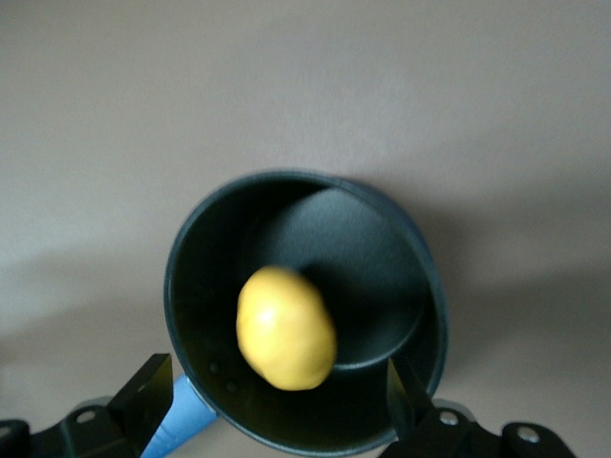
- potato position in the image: x=287, y=328
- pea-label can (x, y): Not found.
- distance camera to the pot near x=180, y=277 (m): 0.255
